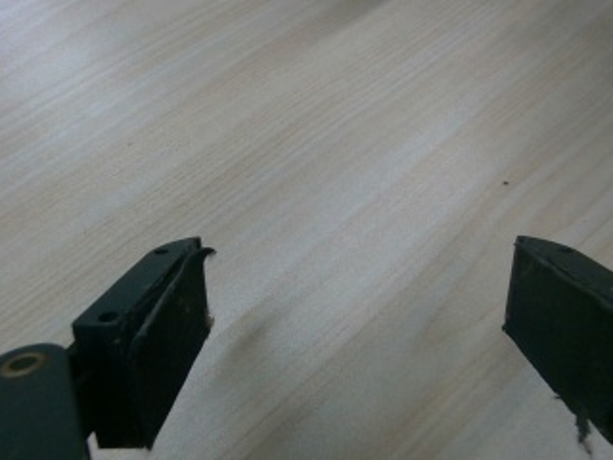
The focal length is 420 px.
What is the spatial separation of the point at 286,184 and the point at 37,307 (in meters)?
0.088

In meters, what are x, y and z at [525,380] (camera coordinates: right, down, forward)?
(0.061, 0.042, 0.112)

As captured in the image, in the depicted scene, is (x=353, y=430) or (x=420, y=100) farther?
(x=420, y=100)

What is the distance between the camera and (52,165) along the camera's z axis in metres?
0.155

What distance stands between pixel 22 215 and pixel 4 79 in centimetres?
6.7

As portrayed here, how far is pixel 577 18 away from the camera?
164mm

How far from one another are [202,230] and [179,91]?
0.062m

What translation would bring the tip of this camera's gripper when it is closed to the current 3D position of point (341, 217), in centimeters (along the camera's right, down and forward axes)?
(-0.3, -1.2, 2.4)

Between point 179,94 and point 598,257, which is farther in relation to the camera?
point 179,94

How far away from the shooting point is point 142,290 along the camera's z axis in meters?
0.072

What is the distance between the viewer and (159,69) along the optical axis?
0.558ft

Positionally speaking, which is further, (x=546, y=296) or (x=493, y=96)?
(x=493, y=96)

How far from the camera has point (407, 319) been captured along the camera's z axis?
0.122 m

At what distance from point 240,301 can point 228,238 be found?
0.022 meters

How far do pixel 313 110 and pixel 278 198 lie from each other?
39mm

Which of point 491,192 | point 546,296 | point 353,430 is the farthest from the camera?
point 491,192

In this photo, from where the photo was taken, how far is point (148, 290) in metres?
0.072

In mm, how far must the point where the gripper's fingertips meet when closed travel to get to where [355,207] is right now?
29

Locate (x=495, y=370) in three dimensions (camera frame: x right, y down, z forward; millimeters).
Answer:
(53, 40, 114)

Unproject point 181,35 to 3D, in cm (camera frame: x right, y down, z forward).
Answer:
(-5.3, -8.2, 17.7)

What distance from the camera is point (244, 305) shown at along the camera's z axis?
0.420 ft

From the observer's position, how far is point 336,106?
0.156 meters

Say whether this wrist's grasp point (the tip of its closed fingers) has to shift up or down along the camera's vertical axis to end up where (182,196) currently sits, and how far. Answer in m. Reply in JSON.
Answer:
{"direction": "up", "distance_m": 0.019}

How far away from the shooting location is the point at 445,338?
0.119m

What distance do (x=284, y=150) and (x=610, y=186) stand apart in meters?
0.111

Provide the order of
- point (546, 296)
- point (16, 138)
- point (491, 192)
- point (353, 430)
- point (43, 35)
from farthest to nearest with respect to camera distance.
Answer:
point (43, 35)
point (16, 138)
point (491, 192)
point (353, 430)
point (546, 296)

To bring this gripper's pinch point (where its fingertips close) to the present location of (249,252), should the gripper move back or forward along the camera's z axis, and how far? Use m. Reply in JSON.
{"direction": "forward", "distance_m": 0.022}
